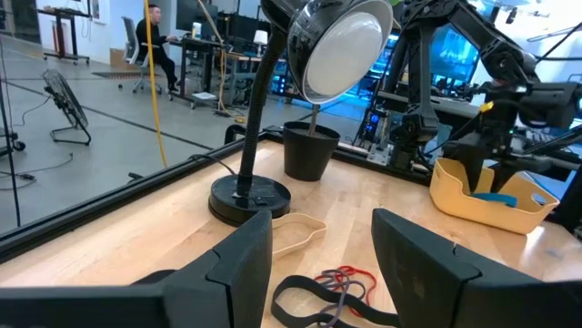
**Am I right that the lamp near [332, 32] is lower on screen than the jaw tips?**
no

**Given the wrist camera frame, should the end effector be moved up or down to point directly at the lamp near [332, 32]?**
up

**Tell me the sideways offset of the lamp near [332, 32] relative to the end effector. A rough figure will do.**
26 mm right

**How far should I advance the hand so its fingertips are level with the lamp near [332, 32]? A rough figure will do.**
roughly 213 mm

